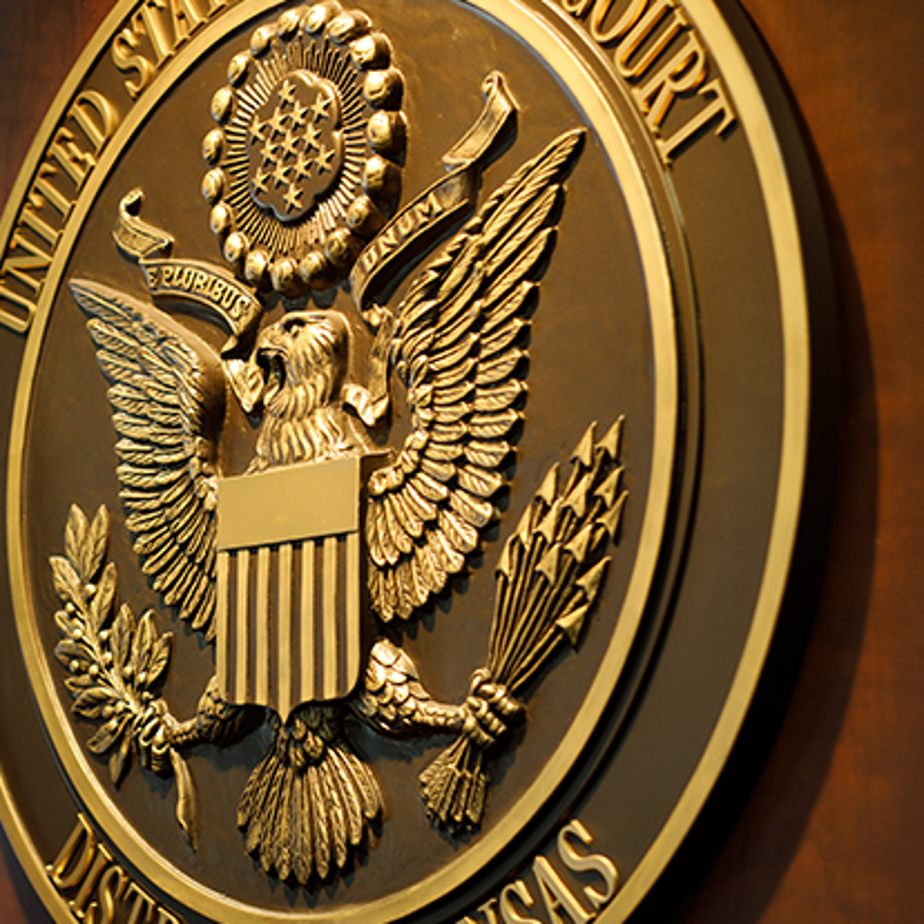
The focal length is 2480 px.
- Please tell me how long the olive branch is.
- 0.27 m.
- Could you tell me how long the shield on eagle's chest is in the real world?
- 0.18 m.
- How long is the eagle wing @ (x=458, y=389) in actual size?
- 0.34 m.
